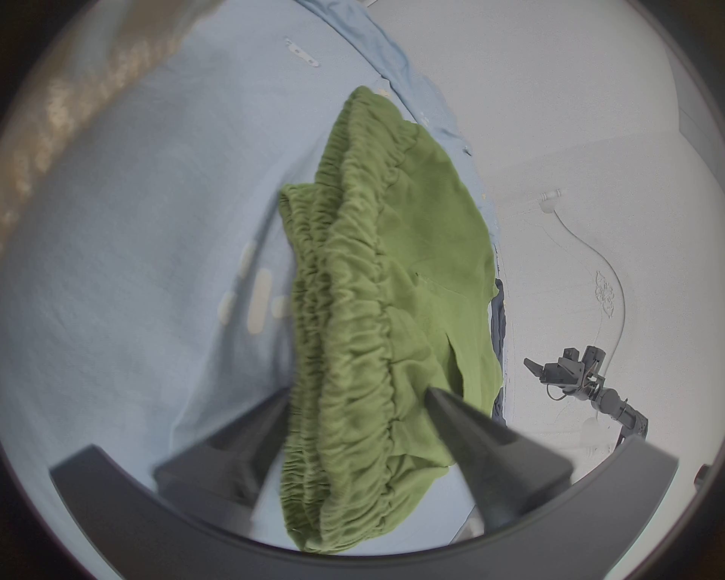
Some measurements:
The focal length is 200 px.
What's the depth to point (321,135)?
11.4 centimetres.
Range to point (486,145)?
112.9 centimetres.
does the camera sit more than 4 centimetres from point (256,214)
Yes.
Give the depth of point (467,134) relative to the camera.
109.5 centimetres.
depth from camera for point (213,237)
6.0 centimetres.
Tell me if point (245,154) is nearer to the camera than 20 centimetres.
Yes.
